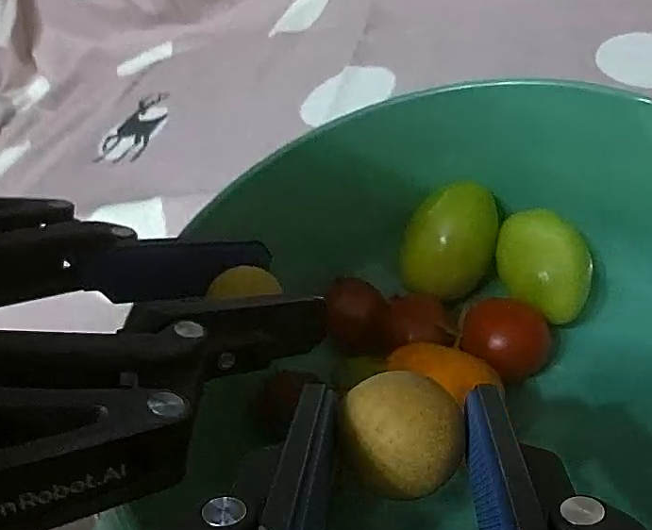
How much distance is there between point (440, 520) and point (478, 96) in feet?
0.517

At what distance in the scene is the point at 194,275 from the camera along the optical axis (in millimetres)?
174

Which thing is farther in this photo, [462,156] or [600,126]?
[462,156]

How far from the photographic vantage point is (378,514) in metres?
0.187

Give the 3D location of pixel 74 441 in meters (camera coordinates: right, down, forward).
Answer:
(-0.043, 0.030, 0.089)

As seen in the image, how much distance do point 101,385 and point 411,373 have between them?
65mm

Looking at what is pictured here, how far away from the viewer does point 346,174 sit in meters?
0.237

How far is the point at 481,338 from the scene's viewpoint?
0.197 meters

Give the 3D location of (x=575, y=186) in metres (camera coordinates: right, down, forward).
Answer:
(0.097, -0.031, 0.211)

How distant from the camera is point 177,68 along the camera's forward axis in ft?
1.826

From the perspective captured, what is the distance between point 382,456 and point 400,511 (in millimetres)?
91

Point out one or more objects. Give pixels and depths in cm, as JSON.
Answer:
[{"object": "tan fruit", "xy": [402, 433], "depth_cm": 10.9}]

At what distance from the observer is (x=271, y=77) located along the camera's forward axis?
1.507 feet

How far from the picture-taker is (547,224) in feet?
0.690

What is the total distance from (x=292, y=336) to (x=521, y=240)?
0.104 metres

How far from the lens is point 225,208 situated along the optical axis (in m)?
0.218

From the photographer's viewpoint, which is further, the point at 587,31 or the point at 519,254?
the point at 587,31
